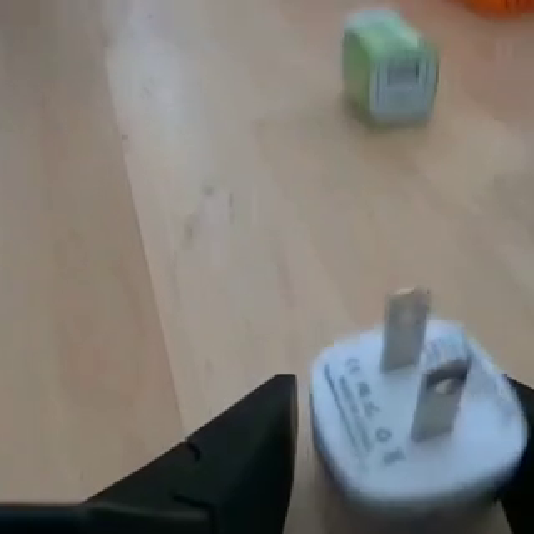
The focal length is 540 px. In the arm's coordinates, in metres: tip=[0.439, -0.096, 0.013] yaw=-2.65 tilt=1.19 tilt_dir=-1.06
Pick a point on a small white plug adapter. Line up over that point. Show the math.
Small white plug adapter: pixel (416, 438)
Where the gripper would land: (386, 432)
Offset right in the image ≈ 0.002 m
Offset up in the image ≈ -0.025 m
Image right, in the arm's axes = (cos(yaw), sin(yaw)) = (cos(-2.65), sin(-2.65)) = (-0.882, -0.472)
Image up, in the arm's axes = (-sin(yaw), cos(yaw)) = (0.472, -0.882)
Move = offset right * image right + offset up * image up = 0.002 * (-0.882, -0.472) + (-0.025) * (0.472, -0.882) = (-0.014, 0.021) m
New position = tip + move = (0.439, -0.096) + (-0.014, 0.021) = (0.425, -0.075) m
Distance to move = sqrt((-0.014)^2 + 0.021^2) = 0.025 m
Lined up before the move (within 0.02 m)? 0.025 >= 0.02, so no
